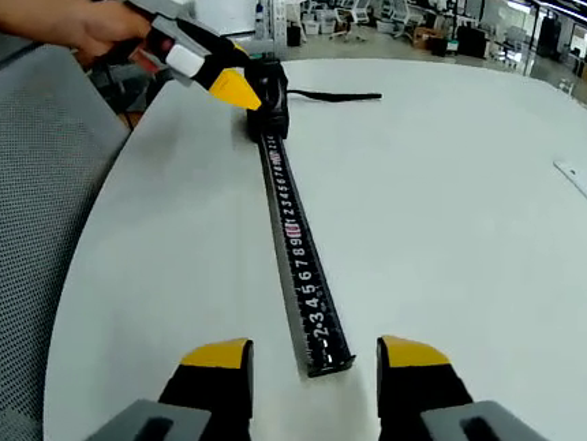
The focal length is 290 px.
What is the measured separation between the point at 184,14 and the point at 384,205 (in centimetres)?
29.0

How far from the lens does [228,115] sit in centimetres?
37.4

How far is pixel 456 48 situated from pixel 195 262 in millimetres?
4991

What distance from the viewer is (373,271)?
0.19 m

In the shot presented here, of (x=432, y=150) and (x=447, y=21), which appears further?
(x=447, y=21)

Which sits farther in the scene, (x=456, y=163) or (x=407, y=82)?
(x=407, y=82)

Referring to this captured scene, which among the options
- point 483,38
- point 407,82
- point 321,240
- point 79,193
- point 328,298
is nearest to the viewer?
point 328,298

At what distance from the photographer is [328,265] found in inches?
7.76

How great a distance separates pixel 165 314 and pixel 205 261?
0.05 m

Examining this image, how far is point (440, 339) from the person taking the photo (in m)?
0.15

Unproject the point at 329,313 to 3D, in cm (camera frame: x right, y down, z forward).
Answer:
(2.0, 5.3, 15.6)

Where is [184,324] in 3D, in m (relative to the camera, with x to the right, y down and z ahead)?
(-0.071, 0.067, 0.170)

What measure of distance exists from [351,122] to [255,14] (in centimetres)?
98.2

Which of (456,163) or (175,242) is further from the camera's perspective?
(456,163)

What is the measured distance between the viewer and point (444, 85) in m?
0.46

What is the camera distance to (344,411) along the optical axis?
128 millimetres

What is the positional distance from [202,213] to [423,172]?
0.21 m

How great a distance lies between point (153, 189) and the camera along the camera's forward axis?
0.884ft

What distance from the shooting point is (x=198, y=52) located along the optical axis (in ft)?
0.72

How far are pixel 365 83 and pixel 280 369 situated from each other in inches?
17.94

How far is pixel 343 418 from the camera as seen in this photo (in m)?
0.13

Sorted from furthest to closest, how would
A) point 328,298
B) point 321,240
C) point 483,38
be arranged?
1. point 483,38
2. point 321,240
3. point 328,298

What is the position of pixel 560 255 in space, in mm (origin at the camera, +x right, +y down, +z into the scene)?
(240, 37, 177)
